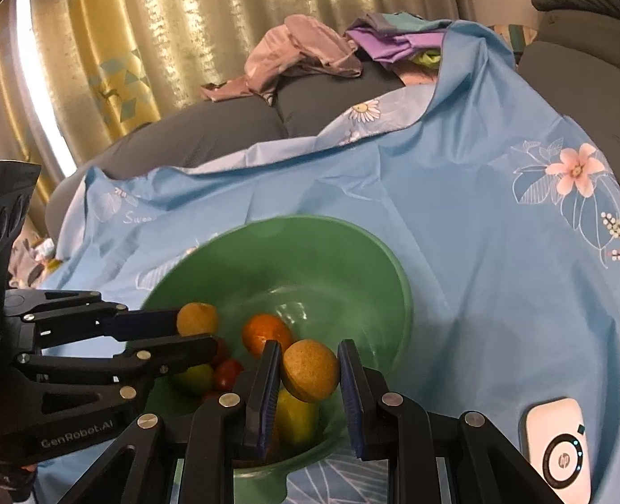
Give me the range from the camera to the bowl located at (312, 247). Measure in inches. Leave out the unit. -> 9.2
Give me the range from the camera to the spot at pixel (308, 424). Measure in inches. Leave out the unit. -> 5.8
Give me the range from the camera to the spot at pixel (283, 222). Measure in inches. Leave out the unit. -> 9.4
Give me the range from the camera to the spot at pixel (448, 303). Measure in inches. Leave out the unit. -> 8.7
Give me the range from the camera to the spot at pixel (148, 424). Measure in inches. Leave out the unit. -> 2.2
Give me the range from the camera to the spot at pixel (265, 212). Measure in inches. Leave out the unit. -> 16.0
